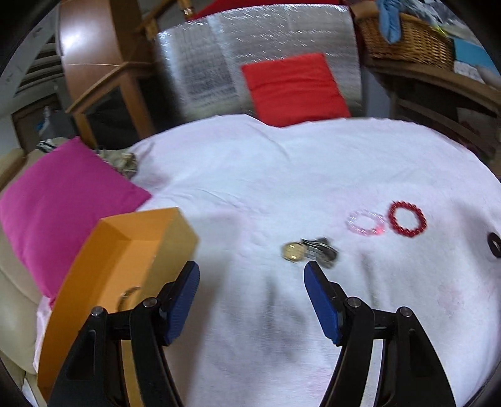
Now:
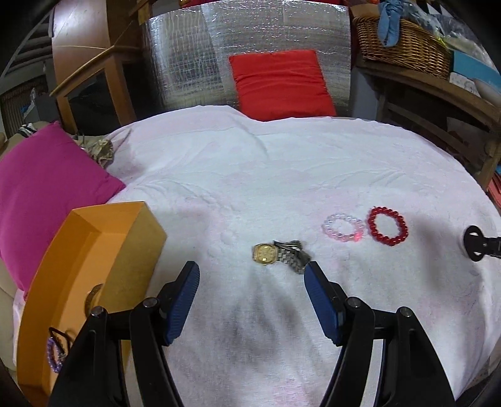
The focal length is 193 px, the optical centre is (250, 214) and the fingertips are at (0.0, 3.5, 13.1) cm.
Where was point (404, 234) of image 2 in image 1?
[423, 226]
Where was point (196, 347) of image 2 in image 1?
[232, 341]
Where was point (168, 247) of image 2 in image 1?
[200, 250]
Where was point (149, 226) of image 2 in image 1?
[182, 230]
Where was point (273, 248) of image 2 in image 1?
[301, 246]
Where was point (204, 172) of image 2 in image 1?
[230, 179]
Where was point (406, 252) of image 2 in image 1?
[426, 242]
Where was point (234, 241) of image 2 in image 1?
[264, 241]
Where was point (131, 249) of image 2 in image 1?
[166, 253]
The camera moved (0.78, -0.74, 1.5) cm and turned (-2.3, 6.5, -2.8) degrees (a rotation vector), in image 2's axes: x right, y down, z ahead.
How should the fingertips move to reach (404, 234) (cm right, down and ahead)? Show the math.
In image 1: (423, 226)
Lens distortion: too large to triangulate
Depth ≈ 18.4 cm
Right of the camera ≈ 19.6 cm
Down from the camera ≈ 2.5 cm
From the fingertips = (right, down, depth) − fingertips = (19.6, 2.5, 18.4) − (0.0, 3.5, 13.1) = (19.6, -1.0, 5.3) cm
Between the fingers? no
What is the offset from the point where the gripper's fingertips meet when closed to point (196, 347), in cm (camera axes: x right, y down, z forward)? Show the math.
In image 1: (232, 341)
Lens distortion: too large to triangulate
Depth ≈ 13.7 cm
Right of the camera ≈ -4.8 cm
Down from the camera ≈ 11.9 cm
From the fingertips = (right, down, depth) − fingertips = (-4.8, 11.9, 13.7) − (0.0, 3.5, 13.1) = (-4.8, 8.4, 0.6) cm
Between the fingers? no
